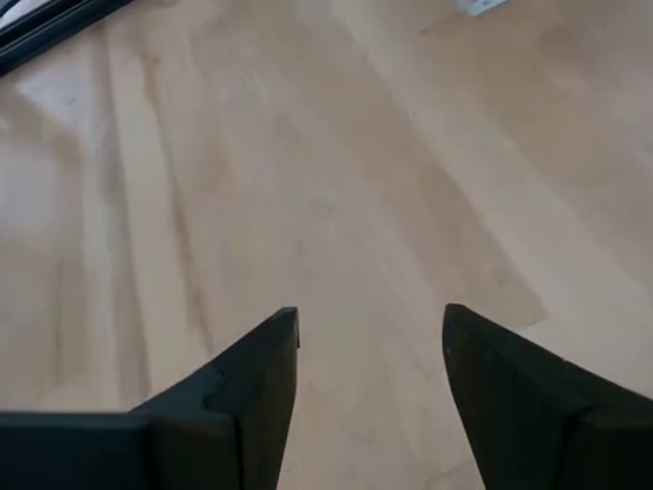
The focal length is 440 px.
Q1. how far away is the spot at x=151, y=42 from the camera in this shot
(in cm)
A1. 49.0

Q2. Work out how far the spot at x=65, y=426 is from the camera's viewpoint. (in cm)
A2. 3.5

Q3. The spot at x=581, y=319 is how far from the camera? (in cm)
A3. 22.6

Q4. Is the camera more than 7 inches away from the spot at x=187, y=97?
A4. yes

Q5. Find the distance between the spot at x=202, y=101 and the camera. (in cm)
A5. 41.0

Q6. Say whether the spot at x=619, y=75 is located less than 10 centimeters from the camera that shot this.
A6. no

